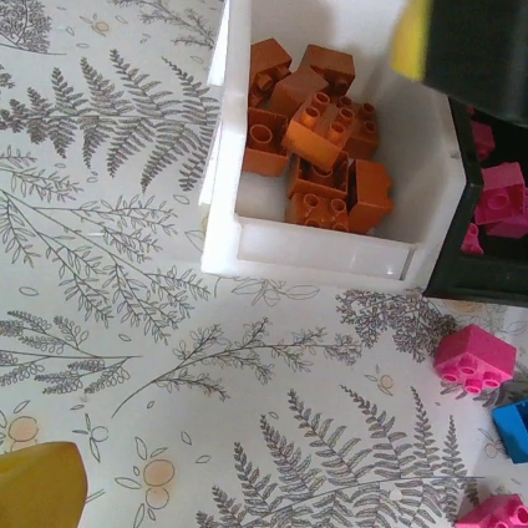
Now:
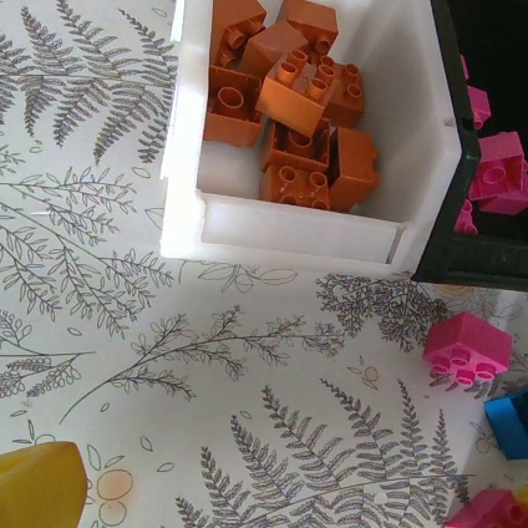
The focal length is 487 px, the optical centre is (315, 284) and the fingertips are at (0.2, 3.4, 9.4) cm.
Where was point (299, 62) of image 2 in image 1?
[322, 105]
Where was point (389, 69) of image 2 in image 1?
[400, 107]
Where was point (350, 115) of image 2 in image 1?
[367, 148]
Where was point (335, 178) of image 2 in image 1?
[353, 204]
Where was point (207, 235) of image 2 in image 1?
[242, 254]
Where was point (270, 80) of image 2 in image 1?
[297, 119]
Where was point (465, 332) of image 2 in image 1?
[473, 343]
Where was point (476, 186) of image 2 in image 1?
[481, 211]
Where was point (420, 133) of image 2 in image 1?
[429, 165]
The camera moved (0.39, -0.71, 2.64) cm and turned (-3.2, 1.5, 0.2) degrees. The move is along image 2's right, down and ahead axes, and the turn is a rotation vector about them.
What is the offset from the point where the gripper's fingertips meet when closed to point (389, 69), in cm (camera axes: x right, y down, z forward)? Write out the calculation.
In image 1: (400, 107)
Lens distortion: small
Without the rotation = (400, 107) rotated by (3.2, -1.5, -0.2) degrees = (388, 76)
Shift in y = 76 - 69 = 7 px, too small to triangulate
Depth ≈ 26.3 cm
Right of the camera = (x - centre x) · depth / focal length = (389 - 315) · 26.3 / 487 = 4.0 cm
Down from the camera = (y - centre y) · depth / focal length = (69 - 284) · 26.3 / 487 = -11.6 cm
From the fingertips = (right, down, depth) - fingertips = (4.0, -11.6, 26.3) - (0.2, 3.4, 9.4) = (3.8, -15.0, 16.9) cm
Is that point where the fingertips would close? no
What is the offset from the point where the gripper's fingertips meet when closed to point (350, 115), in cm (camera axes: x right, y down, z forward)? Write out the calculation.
In image 1: (367, 148)
Lens distortion: small
Without the rotation = (367, 148) rotated by (3.2, -1.5, -0.2) degrees = (354, 118)
Shift in x = 354 - 350 = 4 px, too small to triangulate
Depth ≈ 28.4 cm
Right of the camera = (x - centre x) · depth / focal length = (350 - 315) · 28.4 / 487 = 2.0 cm
Down from the camera = (y - centre y) · depth / focal length = (115 - 284) · 28.4 / 487 = -9.9 cm
From the fingertips = (right, down, depth) - fingertips = (2.0, -9.9, 28.4) - (0.2, 3.4, 9.4) = (1.8, -13.3, 19.0) cm
Is that point where the fingertips would close? no
